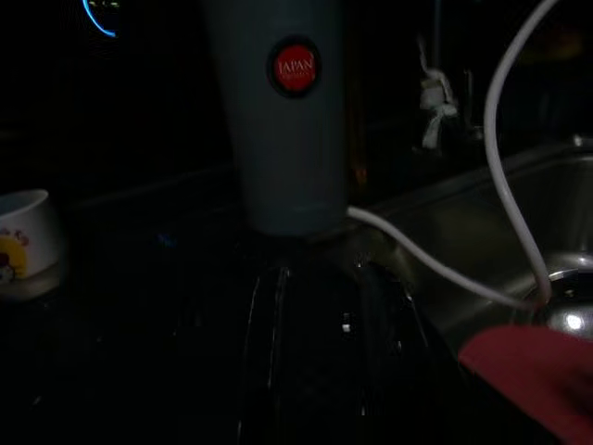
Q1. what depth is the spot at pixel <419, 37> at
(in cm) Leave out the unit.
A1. 50

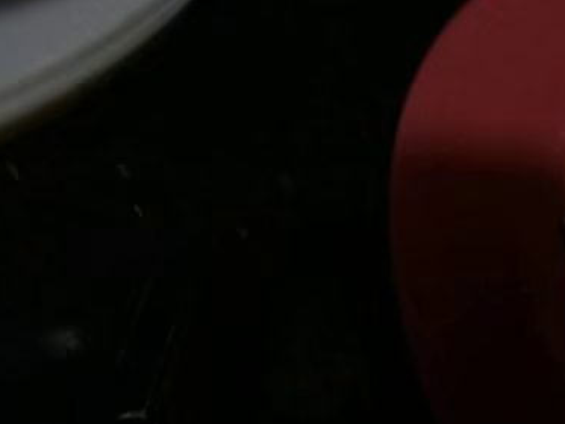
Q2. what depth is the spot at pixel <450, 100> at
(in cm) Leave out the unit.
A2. 14

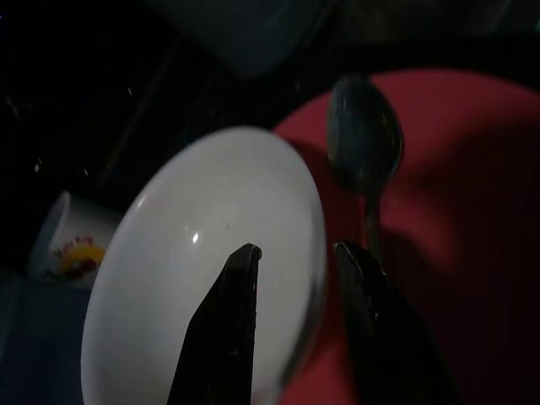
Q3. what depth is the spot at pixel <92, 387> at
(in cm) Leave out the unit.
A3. 17

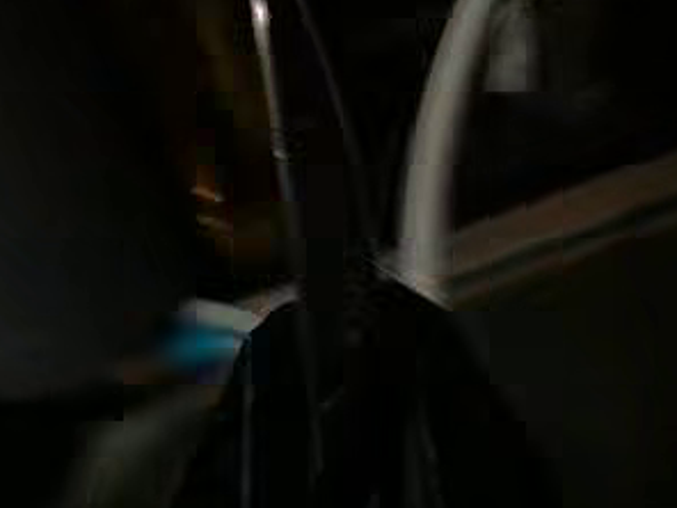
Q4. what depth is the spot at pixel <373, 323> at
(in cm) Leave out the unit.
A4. 9

